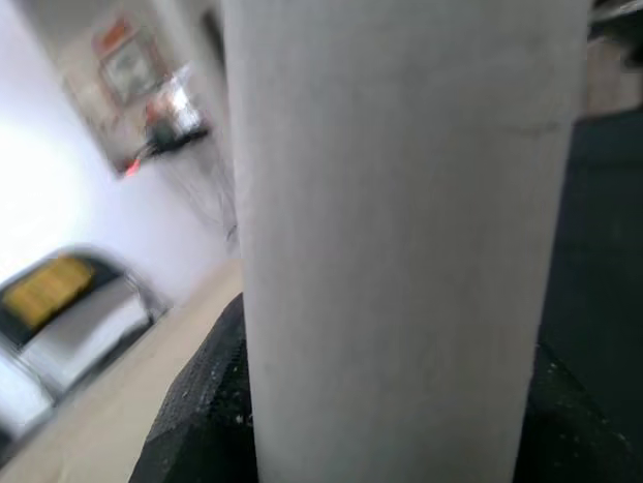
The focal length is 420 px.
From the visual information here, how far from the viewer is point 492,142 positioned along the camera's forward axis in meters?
0.055

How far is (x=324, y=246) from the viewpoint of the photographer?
59mm

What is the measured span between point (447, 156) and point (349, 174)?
0.013m

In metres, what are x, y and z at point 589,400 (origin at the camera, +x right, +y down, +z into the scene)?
(0.041, 0.025, 0.065)

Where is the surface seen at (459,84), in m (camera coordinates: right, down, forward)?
(0.017, -0.020, 0.052)

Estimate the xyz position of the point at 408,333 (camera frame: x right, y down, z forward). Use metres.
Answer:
(0.012, 0.013, 0.060)

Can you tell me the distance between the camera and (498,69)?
2.05 inches

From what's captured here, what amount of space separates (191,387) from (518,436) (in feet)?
0.163

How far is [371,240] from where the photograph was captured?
5.8 cm

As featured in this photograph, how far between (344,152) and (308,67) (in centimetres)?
1.2

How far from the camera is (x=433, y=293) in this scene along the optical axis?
0.059 metres

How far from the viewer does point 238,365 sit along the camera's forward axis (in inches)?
2.54

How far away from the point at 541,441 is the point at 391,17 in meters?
0.062

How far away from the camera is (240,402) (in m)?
0.062

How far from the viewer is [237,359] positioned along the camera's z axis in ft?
0.213

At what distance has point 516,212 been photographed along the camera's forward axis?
0.193 feet
